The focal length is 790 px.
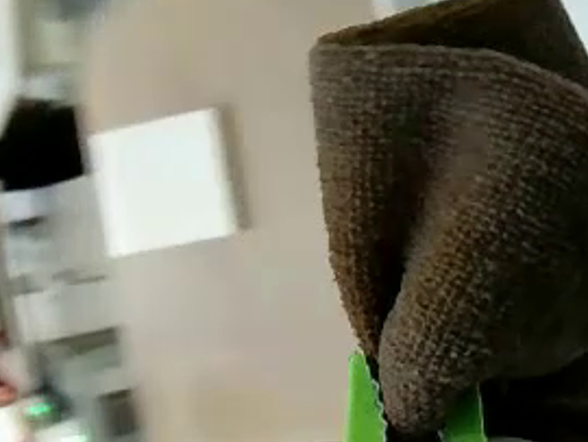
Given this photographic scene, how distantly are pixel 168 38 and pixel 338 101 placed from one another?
25.79 inches

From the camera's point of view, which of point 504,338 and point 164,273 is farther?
point 164,273

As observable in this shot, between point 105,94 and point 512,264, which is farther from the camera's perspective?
point 105,94

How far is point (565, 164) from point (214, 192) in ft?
1.808

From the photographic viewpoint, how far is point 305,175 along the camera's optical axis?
21.81 inches

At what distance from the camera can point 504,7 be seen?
0.130 metres

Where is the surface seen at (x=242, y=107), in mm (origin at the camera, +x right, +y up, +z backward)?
(-42, 90, -630)

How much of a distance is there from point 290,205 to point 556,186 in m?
0.466

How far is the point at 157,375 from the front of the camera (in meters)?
0.979

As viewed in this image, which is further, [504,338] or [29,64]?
[29,64]

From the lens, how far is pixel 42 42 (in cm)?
184.5

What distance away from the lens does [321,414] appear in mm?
598

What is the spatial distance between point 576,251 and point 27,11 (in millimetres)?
1869

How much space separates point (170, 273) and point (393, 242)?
738mm

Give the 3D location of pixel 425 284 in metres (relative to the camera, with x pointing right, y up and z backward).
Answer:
(0.020, -0.010, -0.121)

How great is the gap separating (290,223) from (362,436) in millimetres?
470

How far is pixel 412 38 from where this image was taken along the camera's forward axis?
13.0 cm

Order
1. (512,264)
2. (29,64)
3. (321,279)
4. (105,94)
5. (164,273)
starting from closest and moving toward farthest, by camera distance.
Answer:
(512,264) → (321,279) → (164,273) → (105,94) → (29,64)

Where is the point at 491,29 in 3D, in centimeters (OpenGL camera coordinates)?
(3.3, 3.3, -13.0)

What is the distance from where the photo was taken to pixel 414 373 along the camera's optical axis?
119 millimetres

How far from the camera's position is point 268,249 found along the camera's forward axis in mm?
627

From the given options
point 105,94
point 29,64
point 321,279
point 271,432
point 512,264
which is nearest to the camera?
point 512,264

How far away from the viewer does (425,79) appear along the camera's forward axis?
4.83 inches
